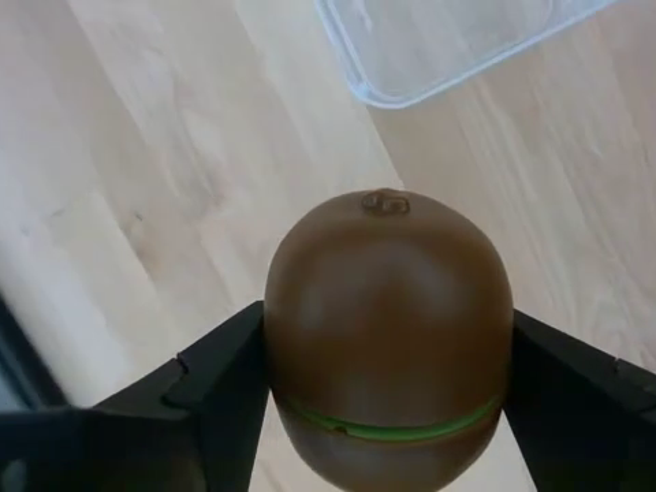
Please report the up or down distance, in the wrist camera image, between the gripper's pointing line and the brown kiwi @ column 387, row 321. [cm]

According to the wrist camera, the brown kiwi @ column 387, row 321 sits relative to the claw's center line at 1.8 cm up.

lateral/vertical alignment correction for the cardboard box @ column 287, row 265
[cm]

No cardboard box in view, so I can't say.

